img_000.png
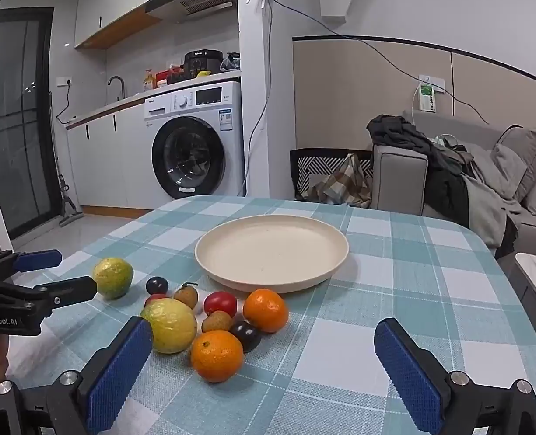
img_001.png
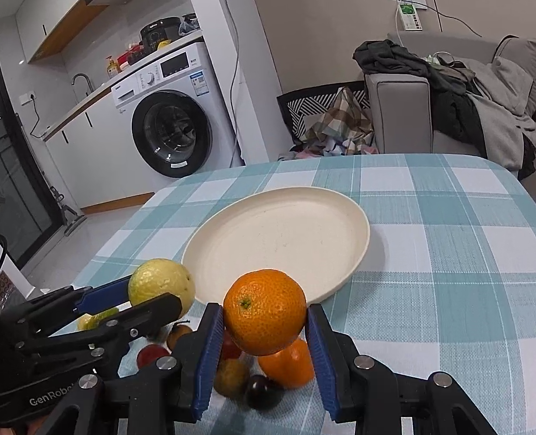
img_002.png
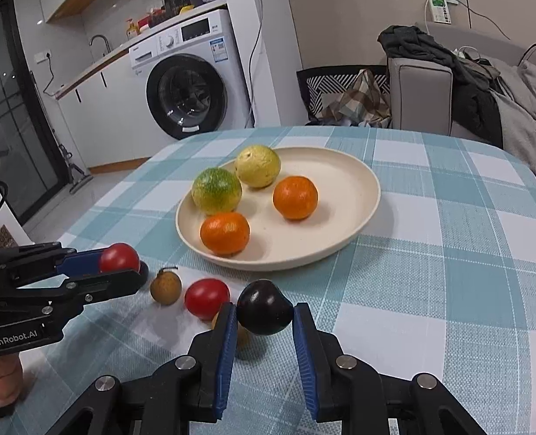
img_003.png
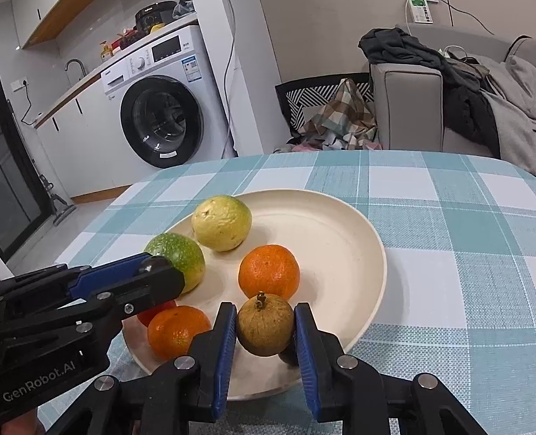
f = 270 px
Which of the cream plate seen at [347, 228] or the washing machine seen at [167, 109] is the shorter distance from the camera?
The cream plate.
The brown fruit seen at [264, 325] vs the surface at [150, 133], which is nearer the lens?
That's the brown fruit seen at [264, 325].
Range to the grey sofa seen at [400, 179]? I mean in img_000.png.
The grey sofa seen at [400, 179] sits about 89.1 centimeters away.
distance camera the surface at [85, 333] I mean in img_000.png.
About 21.3 centimeters.
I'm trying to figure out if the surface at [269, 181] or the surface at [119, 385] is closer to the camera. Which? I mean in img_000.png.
Pretty sure it's the surface at [119, 385].
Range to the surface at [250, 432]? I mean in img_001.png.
Somewhere near 13.5 centimeters.
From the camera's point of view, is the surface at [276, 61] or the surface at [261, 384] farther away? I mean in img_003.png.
The surface at [276, 61], it's more distant.
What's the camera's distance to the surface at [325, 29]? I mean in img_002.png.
The camera is 125.9 centimeters from the surface at [325, 29].
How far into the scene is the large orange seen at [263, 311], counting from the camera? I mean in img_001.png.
Looks like 10.4 centimeters.
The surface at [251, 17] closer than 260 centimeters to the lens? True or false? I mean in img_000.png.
True
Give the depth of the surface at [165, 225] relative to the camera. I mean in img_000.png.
48.7 centimeters from the camera.
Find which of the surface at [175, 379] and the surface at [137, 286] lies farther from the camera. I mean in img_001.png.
The surface at [137, 286] lies farther out.
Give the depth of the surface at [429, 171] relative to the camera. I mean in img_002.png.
About 28.5 centimeters.
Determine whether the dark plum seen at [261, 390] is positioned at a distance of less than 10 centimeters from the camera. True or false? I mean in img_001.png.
False
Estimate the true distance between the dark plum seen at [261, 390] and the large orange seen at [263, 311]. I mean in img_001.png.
Around 7.6 centimeters.
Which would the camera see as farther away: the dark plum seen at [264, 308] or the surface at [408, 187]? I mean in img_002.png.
The surface at [408, 187] is further away.
